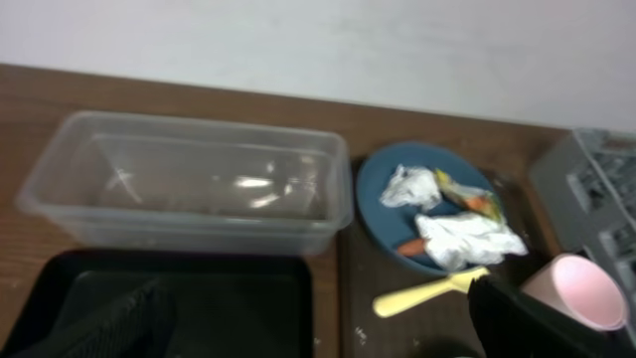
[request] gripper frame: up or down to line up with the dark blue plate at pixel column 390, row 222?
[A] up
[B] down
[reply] B
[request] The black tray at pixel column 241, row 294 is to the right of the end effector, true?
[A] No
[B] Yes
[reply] A
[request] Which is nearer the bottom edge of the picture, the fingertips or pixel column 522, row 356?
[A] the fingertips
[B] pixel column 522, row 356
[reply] B
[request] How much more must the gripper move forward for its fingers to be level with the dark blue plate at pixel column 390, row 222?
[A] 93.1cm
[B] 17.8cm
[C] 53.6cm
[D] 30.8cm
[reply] D
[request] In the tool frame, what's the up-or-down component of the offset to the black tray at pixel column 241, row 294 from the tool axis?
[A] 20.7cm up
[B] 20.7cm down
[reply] B
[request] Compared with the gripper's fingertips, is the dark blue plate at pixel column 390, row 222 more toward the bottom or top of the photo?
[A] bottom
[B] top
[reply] B
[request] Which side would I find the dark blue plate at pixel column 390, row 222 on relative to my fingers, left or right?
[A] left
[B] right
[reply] B
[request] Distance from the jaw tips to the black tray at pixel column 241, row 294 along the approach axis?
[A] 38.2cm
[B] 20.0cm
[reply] B
